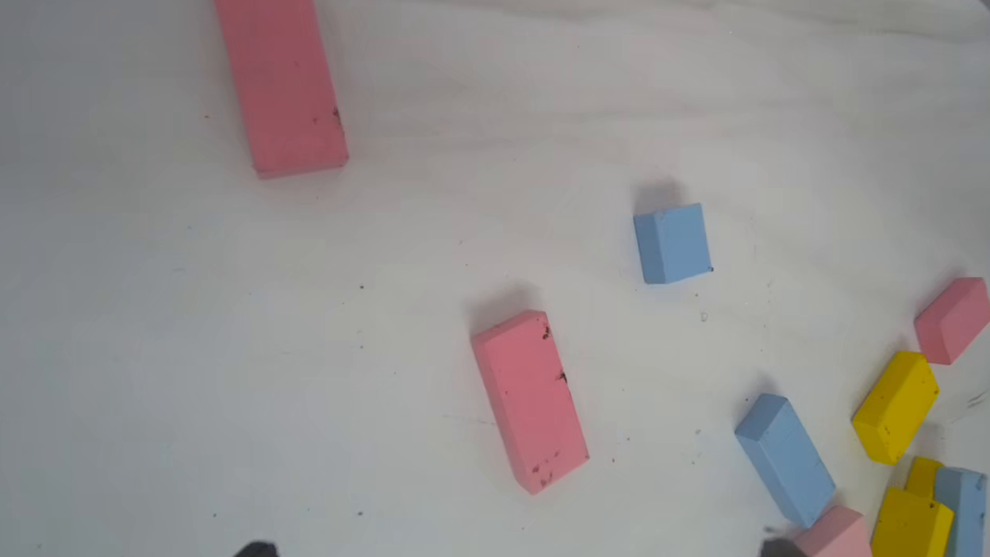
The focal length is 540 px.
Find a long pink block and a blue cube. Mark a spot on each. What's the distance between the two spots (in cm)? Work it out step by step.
Long pink block: at (266, 13), depth ≈ 16.5 cm
Blue cube: at (774, 439), depth ≈ 26.1 cm
Gap across the image ≈ 25.3 cm
Depth gap = 26.1 − 16.5 = 9.6 cm
Total distance = √(gap across the image² + depth gap²) = √(25.3² + 9.6²) = 27.1 cm
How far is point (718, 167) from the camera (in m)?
0.27
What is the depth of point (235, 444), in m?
0.17
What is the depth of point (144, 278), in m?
0.16
